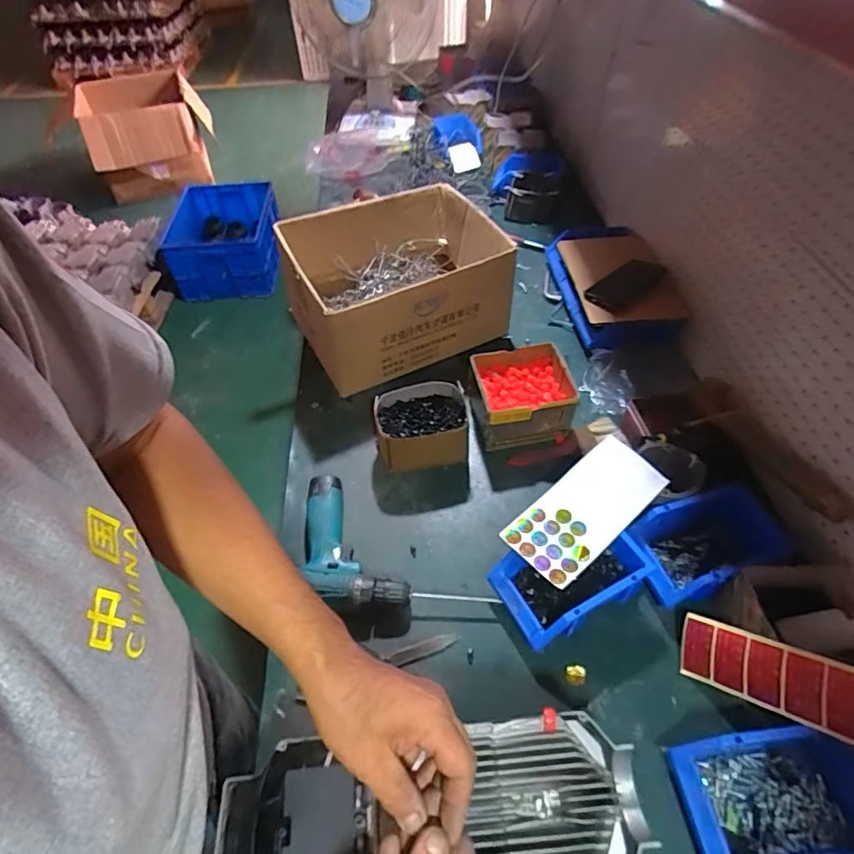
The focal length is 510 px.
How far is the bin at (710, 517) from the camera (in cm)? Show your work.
Opposite edges: (647, 583), (776, 522)
Actual size ≈ 19.7 cm
Size in pixels = √((776 − 647)² + (583 − 522)²) = 143 px
Distance = focal length × actual size ÷ size in pixels = 510 × 19.7 ÷ 143 = 70.3 cm
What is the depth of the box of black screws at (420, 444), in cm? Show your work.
Opposite edges: (374, 426), (469, 426)
Actual size ≈ 15.7 cm
Size in pixels = 469 − 374 = 95 px
Distance = focal length × actual size ÷ size in pixels = 510 × 15.7 ÷ 95 = 84.3 cm
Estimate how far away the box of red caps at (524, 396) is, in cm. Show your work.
Opposite edges: (481, 402), (576, 387)
Actual size ≈ 16.2 cm
Size in pixels = √((576 − 481)² + (402 − 387)²) = 96 px
Distance = focal length × actual size ÷ size in pixels = 510 × 16.2 ÷ 96 = 86.1 cm
